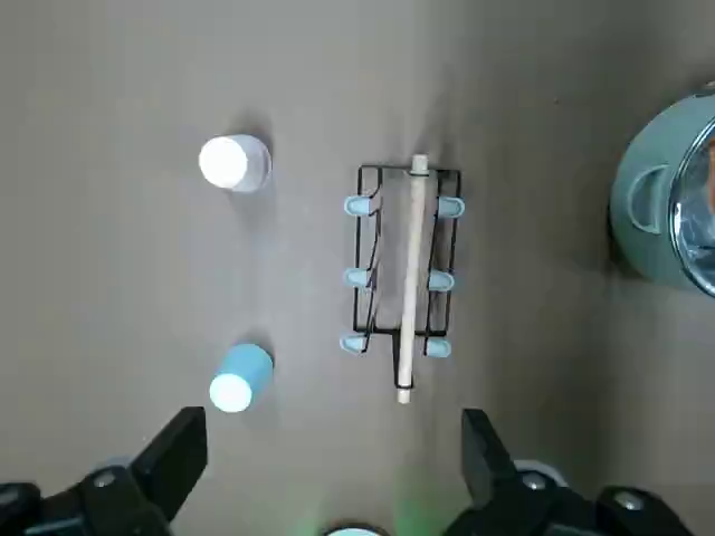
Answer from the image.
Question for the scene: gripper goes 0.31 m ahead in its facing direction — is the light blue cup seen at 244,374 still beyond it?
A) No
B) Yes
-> B
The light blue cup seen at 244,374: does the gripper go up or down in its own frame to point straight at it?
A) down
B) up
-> A
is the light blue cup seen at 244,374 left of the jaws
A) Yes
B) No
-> A
